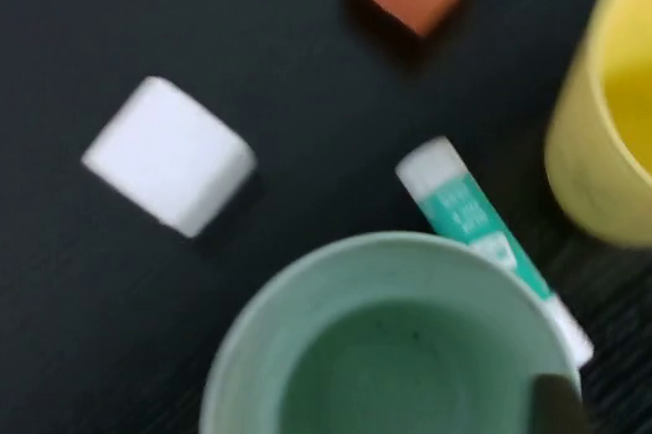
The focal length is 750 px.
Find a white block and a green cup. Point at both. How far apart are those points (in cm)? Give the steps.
White block: at (167, 156), depth ≈ 23.6 cm
Green cup: at (373, 419), depth ≈ 22.2 cm
Gap across the image ≈ 10.2 cm
Depth gap = 23.6 − 22.2 = 1.4 cm
Distance = √(gap across the image² + depth gap²) = √(10.2² + 1.4²) = 10.3 cm
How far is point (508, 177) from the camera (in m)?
0.266
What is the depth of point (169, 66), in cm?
27.2
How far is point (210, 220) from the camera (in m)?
0.259
